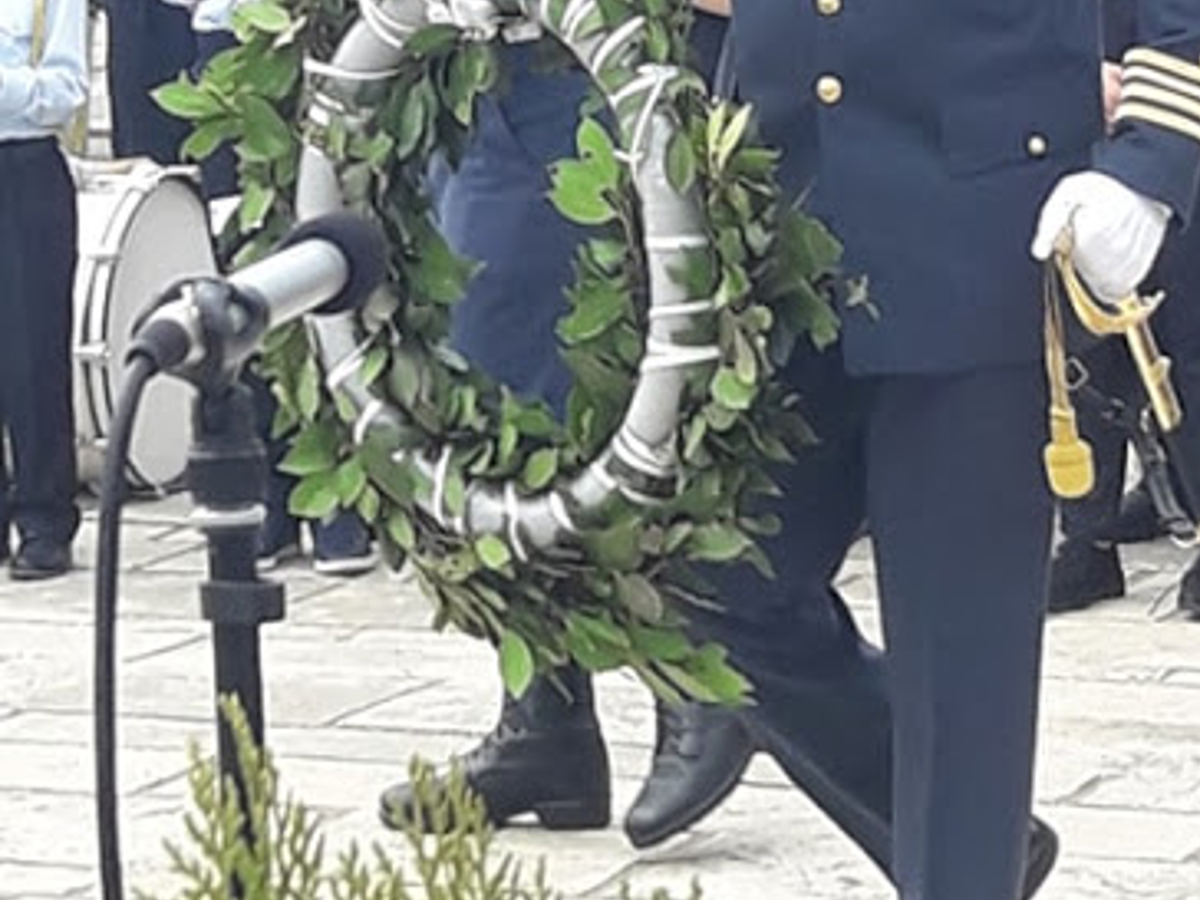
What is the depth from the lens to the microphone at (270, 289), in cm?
398.1
